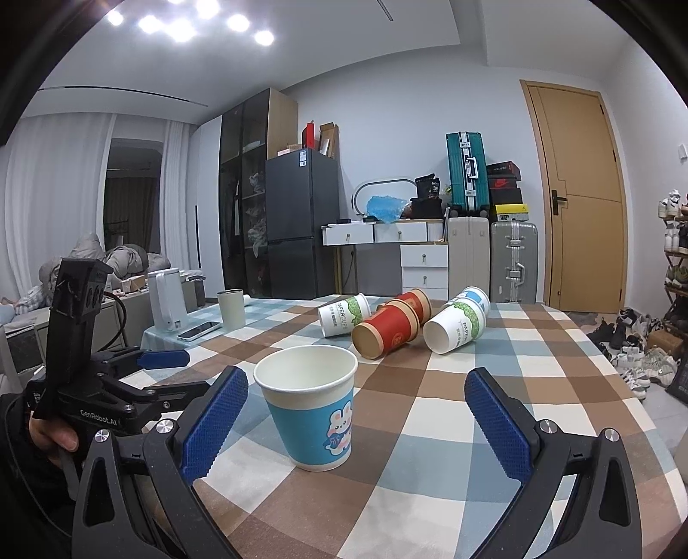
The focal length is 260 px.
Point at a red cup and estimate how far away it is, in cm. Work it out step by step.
Pixel: (395, 325)
Edges: (375, 314), (397, 347)
Span in the image = √((397 - 375)² + (347 - 314)²) = 40 px
True span ≈ 5.8 cm
Depth = focal length × true span / span in the image = 260 × 5.8 / 40 = 37.7 cm
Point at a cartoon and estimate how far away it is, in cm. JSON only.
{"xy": [338, 441], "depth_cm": 16.8}
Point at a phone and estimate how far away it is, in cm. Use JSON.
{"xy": [192, 334], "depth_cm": 73.9}
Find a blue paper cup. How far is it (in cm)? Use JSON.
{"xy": [297, 371], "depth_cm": 19.5}
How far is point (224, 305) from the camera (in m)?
0.73
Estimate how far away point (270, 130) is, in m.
2.18
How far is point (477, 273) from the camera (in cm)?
169.4
